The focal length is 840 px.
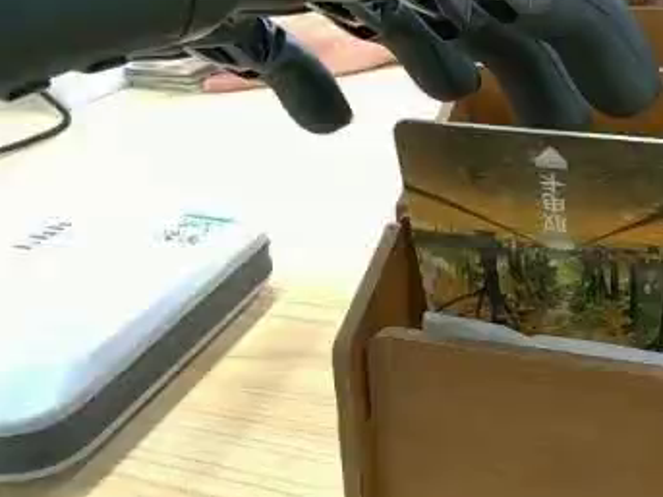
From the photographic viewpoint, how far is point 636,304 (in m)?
0.133

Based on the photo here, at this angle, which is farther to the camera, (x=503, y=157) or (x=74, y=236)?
(x=74, y=236)

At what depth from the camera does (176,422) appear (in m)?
0.240

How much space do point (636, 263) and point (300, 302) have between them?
0.571 feet

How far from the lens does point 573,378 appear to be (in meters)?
0.134

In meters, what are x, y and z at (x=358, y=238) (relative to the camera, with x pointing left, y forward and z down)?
(-0.011, 0.331, -0.004)

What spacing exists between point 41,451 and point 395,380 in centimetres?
10.6

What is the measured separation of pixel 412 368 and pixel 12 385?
0.117 m

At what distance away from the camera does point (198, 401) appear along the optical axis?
248mm

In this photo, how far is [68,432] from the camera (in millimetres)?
217

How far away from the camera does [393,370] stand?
0.491 feet

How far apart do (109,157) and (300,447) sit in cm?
26.5

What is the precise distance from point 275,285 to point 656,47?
0.530 feet

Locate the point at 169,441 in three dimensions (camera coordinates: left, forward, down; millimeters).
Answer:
(42, 233, 51)

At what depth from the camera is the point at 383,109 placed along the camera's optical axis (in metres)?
0.477

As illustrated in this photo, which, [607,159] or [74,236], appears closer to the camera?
[607,159]

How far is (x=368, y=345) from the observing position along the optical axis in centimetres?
15.0

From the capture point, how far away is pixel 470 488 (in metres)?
0.153

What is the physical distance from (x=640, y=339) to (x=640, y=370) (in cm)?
1.0

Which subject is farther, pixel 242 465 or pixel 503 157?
pixel 242 465

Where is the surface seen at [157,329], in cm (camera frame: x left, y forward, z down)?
(4.7, 24.3, 2.2)
